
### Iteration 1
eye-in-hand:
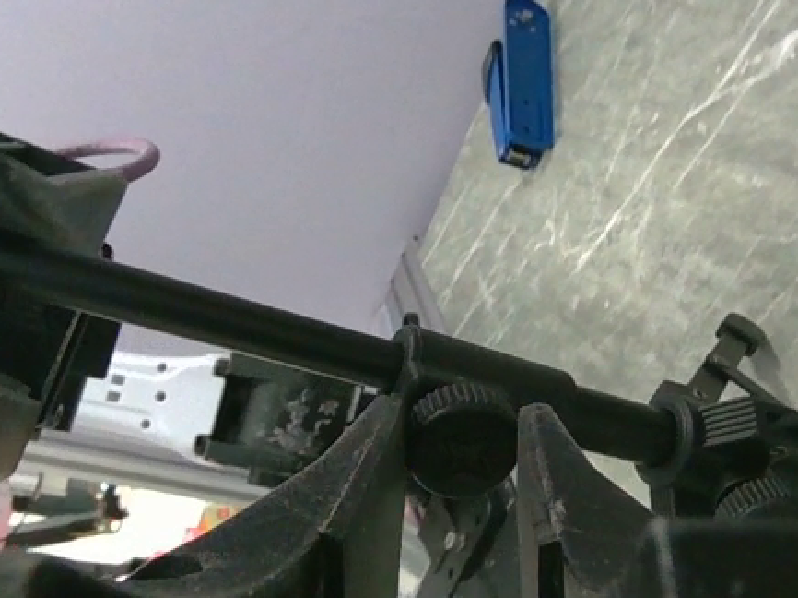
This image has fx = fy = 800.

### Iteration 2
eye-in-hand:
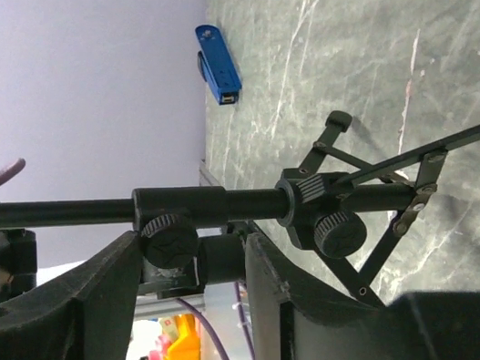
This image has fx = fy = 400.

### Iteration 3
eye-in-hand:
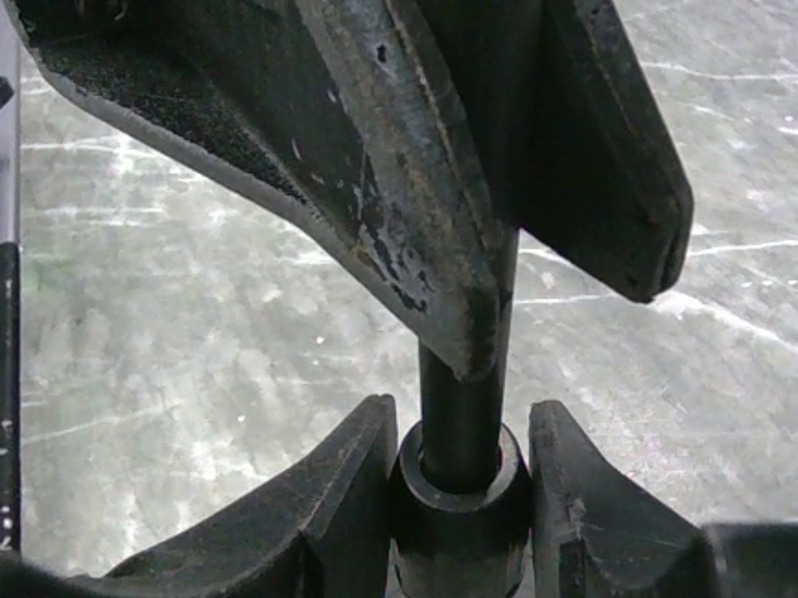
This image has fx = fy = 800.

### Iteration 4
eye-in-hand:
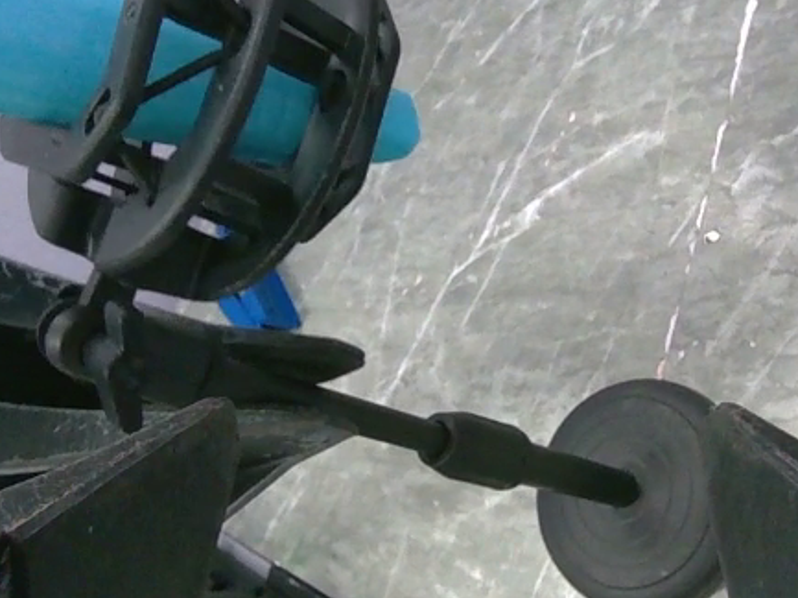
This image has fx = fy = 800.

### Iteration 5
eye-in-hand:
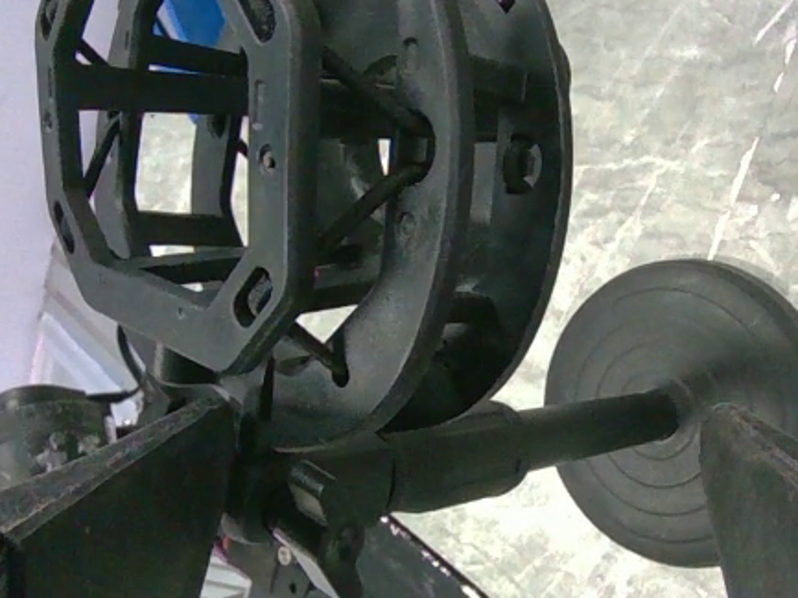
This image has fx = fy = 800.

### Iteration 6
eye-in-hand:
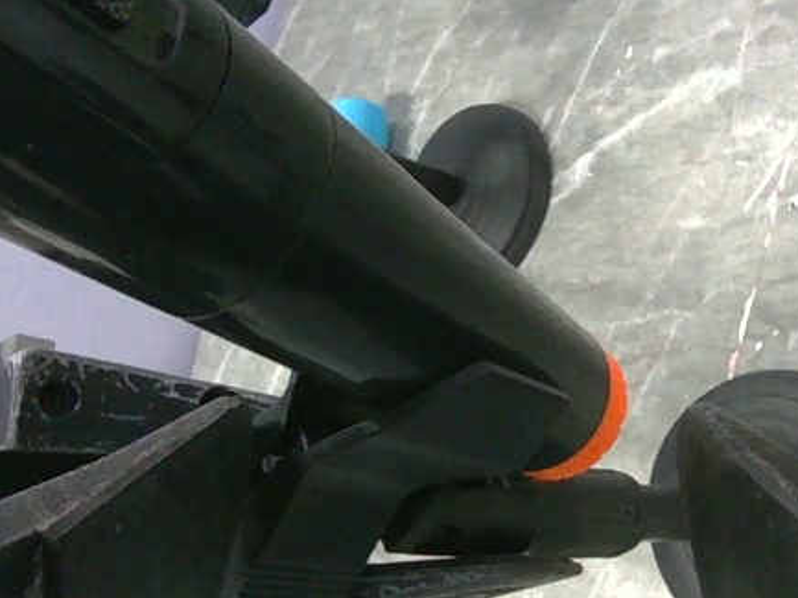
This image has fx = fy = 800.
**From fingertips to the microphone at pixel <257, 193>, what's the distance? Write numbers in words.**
six centimetres

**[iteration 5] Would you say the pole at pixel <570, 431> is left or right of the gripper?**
right

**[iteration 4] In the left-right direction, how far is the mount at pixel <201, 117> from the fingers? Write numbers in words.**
left by five centimetres

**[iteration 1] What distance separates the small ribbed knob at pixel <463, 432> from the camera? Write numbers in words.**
fourteen centimetres

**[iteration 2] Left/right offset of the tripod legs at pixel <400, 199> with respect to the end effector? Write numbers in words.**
right by ten centimetres

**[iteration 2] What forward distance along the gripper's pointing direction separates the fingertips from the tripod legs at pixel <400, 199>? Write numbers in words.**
four centimetres

